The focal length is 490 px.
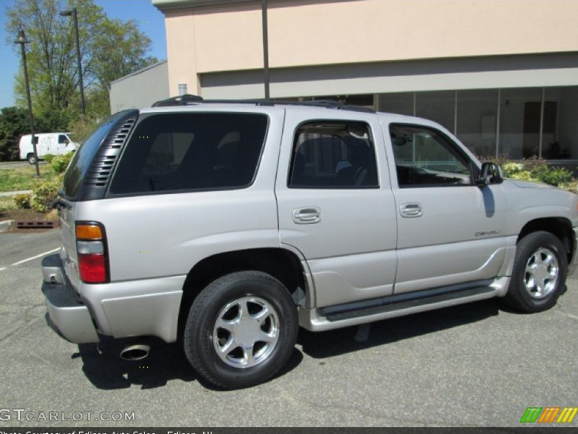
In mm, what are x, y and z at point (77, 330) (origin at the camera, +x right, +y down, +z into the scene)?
(-1331, 713, 3118)

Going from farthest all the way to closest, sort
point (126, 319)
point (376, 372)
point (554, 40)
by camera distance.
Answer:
point (554, 40), point (376, 372), point (126, 319)

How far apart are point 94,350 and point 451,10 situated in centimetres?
1214

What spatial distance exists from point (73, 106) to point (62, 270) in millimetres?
49438

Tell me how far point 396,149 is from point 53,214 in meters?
9.26

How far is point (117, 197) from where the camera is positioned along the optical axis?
3.09 m

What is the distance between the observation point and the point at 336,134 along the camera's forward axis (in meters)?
3.96

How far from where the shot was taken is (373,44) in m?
13.0

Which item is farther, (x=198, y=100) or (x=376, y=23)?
(x=376, y=23)

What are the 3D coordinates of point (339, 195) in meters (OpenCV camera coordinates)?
(0.38, -0.16, 3.70)

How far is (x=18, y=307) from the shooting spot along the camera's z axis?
5430 mm

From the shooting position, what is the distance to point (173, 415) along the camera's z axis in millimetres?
3170

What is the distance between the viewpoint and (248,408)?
10.7 ft

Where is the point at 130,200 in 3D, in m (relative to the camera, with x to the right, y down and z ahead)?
(-0.99, -0.10, 3.10)

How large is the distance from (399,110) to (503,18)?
3775 mm

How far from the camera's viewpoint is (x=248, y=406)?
3270 millimetres

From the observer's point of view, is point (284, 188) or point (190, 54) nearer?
point (284, 188)

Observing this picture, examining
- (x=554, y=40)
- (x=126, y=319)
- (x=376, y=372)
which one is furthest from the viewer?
(x=554, y=40)

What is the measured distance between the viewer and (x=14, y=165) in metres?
32.7

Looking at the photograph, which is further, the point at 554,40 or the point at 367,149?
the point at 554,40

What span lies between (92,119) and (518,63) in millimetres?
15272

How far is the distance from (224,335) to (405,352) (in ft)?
5.02

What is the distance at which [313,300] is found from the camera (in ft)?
12.0
